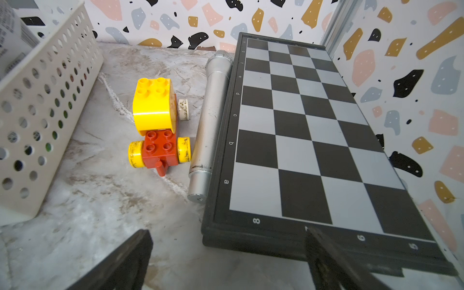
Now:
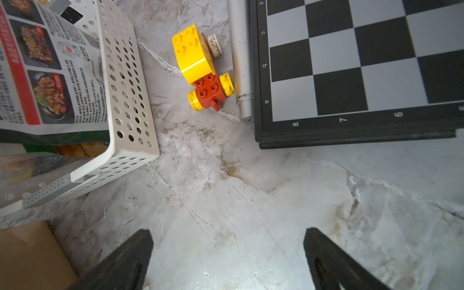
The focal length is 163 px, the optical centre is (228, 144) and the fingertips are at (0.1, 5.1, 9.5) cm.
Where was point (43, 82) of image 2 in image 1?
out of view
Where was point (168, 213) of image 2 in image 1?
out of view
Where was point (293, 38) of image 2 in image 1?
[261, 129]
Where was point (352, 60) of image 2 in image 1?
[313, 167]
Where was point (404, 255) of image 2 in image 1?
out of view
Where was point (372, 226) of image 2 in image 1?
out of view
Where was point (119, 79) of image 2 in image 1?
[39, 90]
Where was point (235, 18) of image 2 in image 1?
[211, 94]
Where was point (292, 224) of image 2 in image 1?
out of view
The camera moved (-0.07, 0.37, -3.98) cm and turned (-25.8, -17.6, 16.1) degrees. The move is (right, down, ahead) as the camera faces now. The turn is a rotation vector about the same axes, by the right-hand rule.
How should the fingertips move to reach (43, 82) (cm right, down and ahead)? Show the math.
In image 1: out of view, so can't triangulate
Depth ≈ 14.4 cm
Right of the camera ≈ -16.5 cm
Down from the camera ≈ -5.1 cm
From the fingertips = (right, down, depth) − fingertips = (-16.5, -5.1, 14.4) − (0.1, 5.1, 9.5) = (-16.6, -10.2, 4.9) cm
Between the fingers? no
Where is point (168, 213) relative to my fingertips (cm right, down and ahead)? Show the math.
In image 1: out of view, so can't triangulate
Depth ≈ 22.4 cm
Right of the camera ≈ -8.3 cm
Down from the camera ≈ 8.8 cm
From the fingertips = (right, down, depth) − fingertips = (-8.3, 8.8, 22.4) − (0.1, 5.1, 9.5) = (-8.4, 3.7, 12.9) cm
Between the fingers? no
